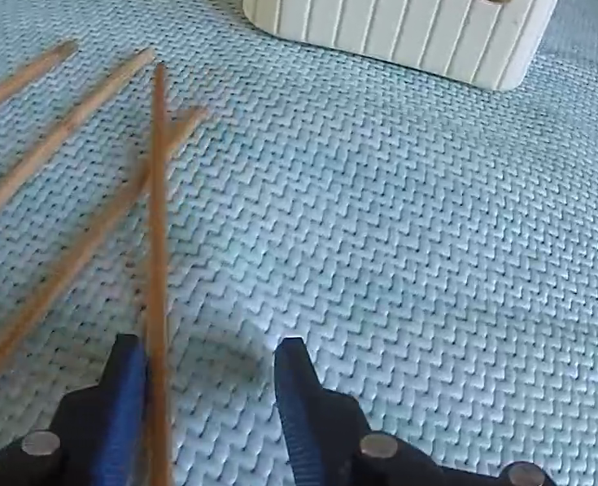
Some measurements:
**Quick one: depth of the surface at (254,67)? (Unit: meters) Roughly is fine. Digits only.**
0.21

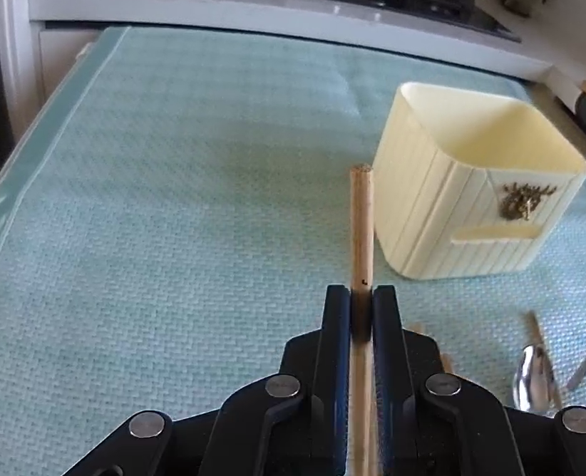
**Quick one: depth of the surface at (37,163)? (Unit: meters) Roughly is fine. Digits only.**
0.39

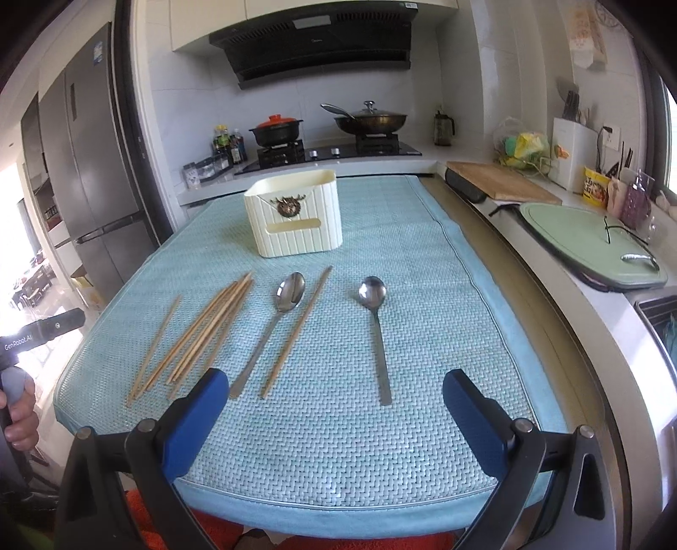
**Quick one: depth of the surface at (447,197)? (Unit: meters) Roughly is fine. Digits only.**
0.64

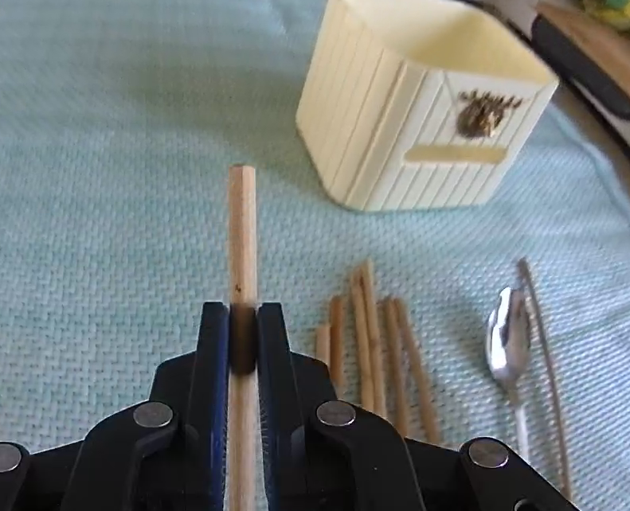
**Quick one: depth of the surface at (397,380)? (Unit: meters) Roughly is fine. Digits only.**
0.27

